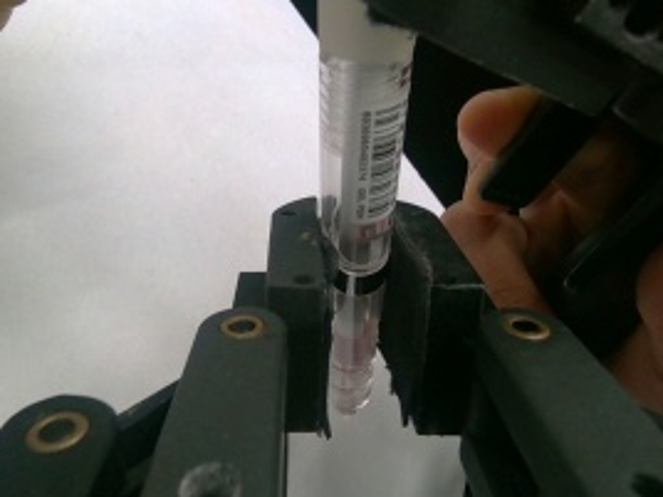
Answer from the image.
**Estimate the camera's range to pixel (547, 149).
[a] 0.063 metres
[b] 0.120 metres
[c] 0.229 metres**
b

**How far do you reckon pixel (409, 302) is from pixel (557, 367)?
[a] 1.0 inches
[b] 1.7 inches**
a

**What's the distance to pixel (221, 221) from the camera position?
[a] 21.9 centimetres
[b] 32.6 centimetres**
a

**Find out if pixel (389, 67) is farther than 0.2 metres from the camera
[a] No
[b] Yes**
a

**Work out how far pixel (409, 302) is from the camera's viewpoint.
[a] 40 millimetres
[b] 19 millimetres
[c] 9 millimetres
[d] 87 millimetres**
d

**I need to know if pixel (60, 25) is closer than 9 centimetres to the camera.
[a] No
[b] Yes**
a

